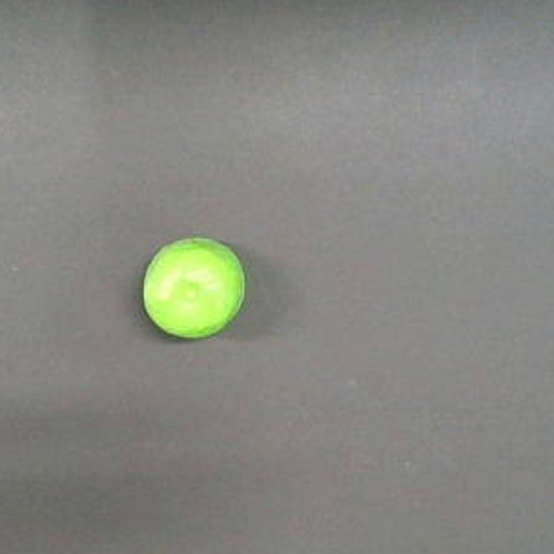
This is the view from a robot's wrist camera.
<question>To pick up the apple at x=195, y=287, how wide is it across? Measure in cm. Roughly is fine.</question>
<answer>8 cm</answer>
